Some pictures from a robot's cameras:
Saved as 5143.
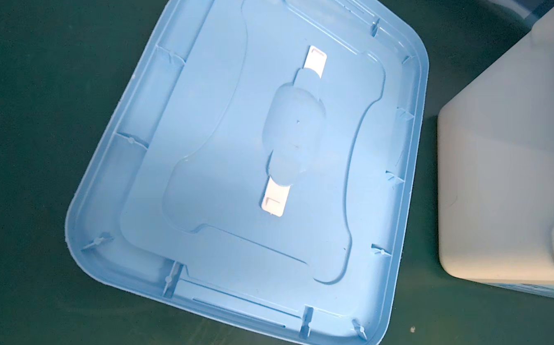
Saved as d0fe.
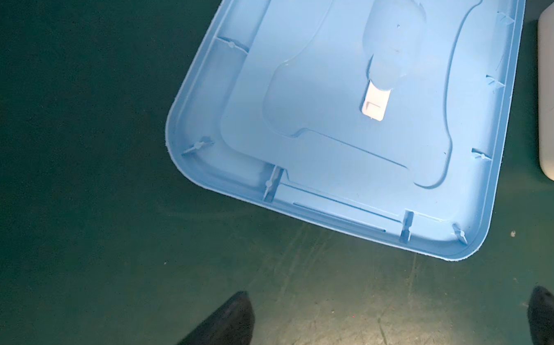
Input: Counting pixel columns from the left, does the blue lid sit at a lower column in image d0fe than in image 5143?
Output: no
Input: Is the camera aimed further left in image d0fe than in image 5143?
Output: yes
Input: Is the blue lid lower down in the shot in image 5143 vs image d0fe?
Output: yes
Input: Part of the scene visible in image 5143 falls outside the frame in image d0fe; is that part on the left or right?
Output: right
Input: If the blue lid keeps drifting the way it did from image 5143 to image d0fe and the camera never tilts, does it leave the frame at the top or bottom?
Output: top
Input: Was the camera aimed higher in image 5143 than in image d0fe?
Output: yes
